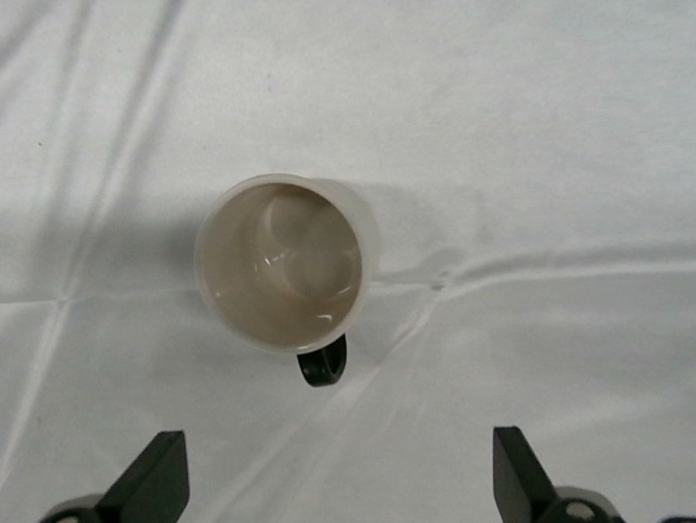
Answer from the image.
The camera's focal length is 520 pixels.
Q1. what depth is the mug located at <286, 265> at
A1. 359 millimeters.

Q2. what depth is the point at <204, 351> at
A2. 386 millimeters.

Q3. what depth is the point at <74, 358> at
A3. 408 millimeters.

Q4. what depth is the point at <504, 375> at
A4. 346 millimeters.

Q5. what depth is the point at <190, 145> at
A5. 361 millimeters.

Q6. what depth is the point at <524, 330> at
A6. 338 millimeters.

